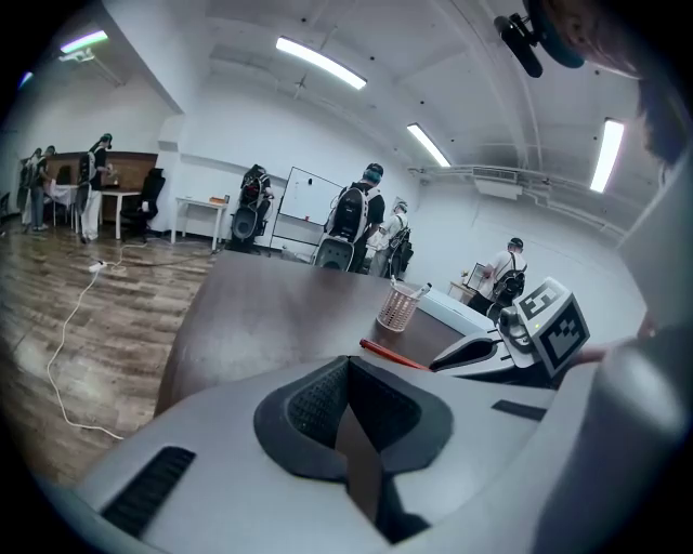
Operator: Depth reading at point (x=402, y=265)?
Robot: approximately 4.46 m
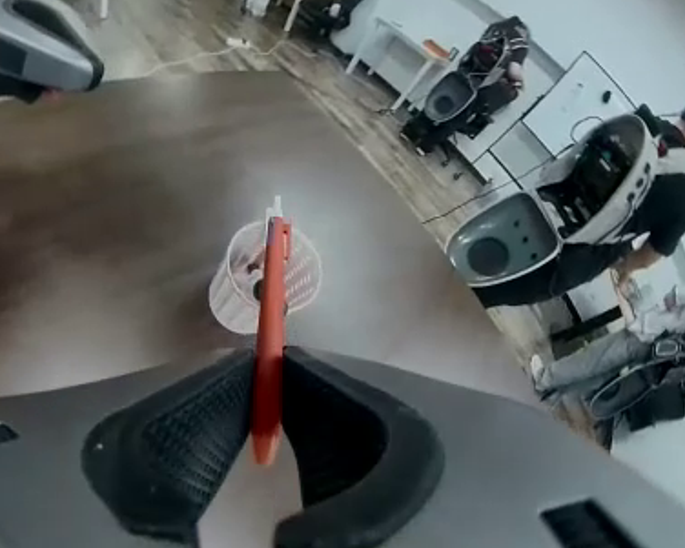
Operator: Depth reading at point (x=496, y=334)?
Robot: approximately 0.56 m
